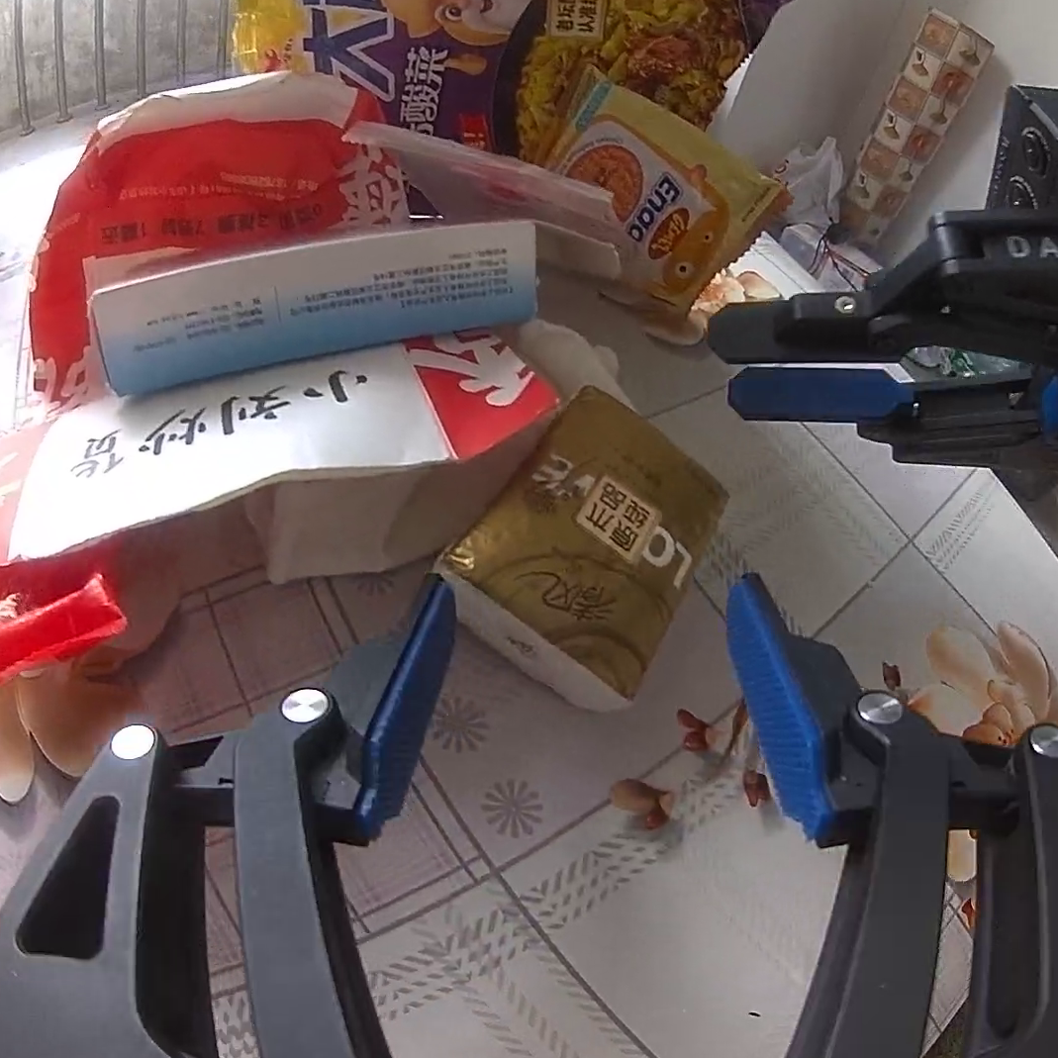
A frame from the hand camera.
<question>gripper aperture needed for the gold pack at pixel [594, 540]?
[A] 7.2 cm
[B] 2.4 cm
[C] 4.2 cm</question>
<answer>[A]</answer>
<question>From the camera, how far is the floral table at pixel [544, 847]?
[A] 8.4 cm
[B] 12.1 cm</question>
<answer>[B]</answer>
